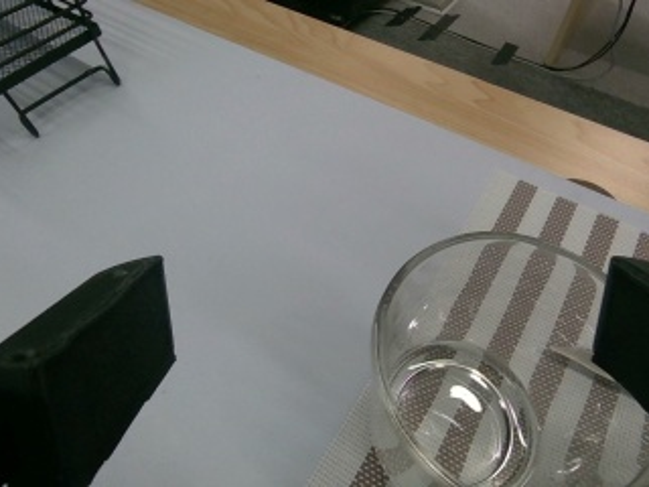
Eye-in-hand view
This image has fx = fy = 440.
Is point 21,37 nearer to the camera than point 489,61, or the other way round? Point 21,37.
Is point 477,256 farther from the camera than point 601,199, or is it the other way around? Point 601,199 sits farther back.
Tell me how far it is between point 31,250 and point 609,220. 305 mm or so.
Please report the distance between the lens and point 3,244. It's 236 mm away.
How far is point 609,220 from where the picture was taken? Point 609,220 sits about 229 mm away.
